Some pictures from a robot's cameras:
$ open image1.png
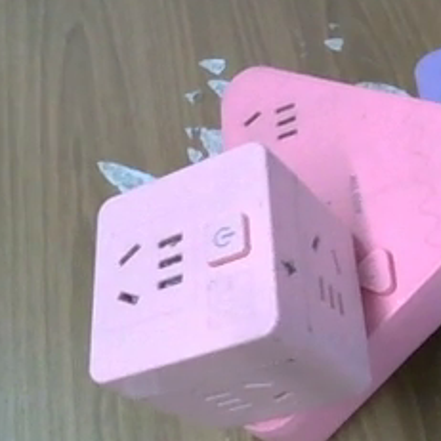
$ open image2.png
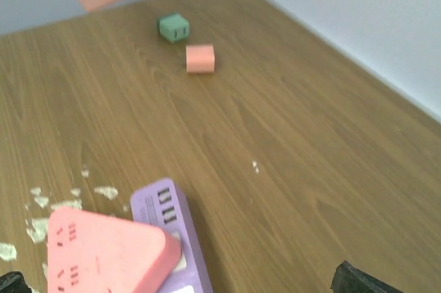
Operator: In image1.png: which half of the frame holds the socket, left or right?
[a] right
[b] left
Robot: a
